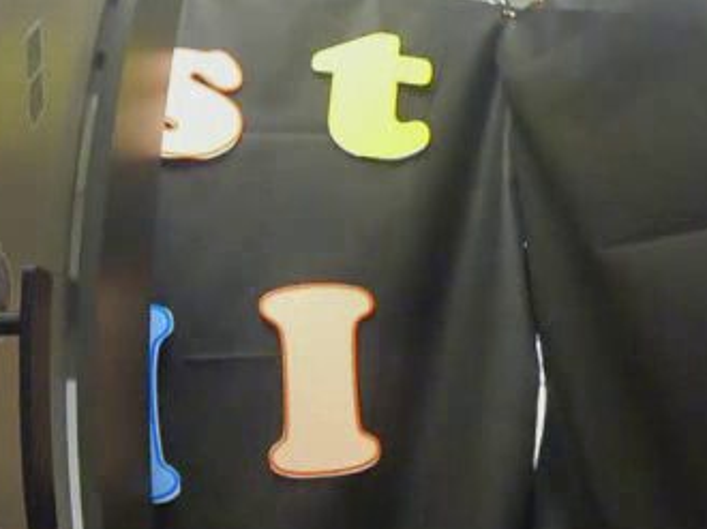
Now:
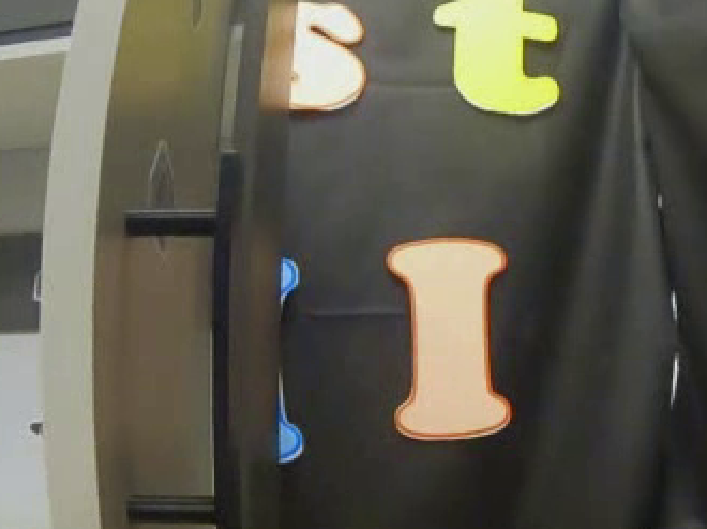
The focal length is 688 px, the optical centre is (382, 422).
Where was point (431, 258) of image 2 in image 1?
[301, 303]
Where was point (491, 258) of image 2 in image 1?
[359, 301]
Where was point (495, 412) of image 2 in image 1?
[365, 449]
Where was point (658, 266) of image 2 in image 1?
[523, 305]
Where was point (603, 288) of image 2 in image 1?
[467, 326]
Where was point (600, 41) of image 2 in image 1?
[475, 83]
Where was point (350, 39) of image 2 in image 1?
[229, 86]
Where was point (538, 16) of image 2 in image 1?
[414, 59]
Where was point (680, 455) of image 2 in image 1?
[546, 484]
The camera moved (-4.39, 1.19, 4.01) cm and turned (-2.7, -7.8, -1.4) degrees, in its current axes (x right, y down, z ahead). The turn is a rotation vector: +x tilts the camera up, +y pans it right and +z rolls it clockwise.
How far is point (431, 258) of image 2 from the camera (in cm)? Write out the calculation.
Match in image 1: (301, 303)
Lens distortion: too large to triangulate
Depth by eye ≈ 84.4 cm
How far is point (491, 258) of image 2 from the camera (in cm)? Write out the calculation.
Match in image 1: (359, 301)
Lens distortion: too large to triangulate
Depth by eye ≈ 85.1 cm
